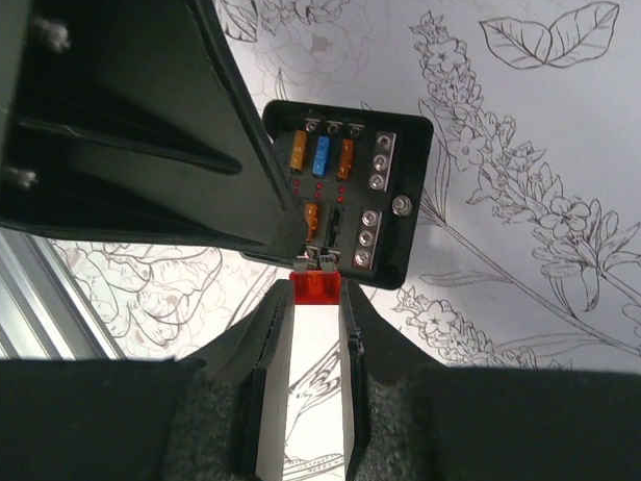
What's the as-the-crow-flies distance from the spot at 209,349 to the spot at 174,339 in cm? 19.6 cm
Between the spot at 174,339 and the spot at 209,349, which is nearer the lens? the spot at 209,349
how much behind the spot at 21,60 is the spot at 528,87
Use cm. 14.5 cm
Say the depth of the spot at 181,11. Use cm. 8.5 cm
What's the camera's distance to the spot at 204,268 in cm? 25.8 cm
Based on this photo, what's the distance between the spot at 21,60 and the spot at 528,87 in cm? 22.3 cm
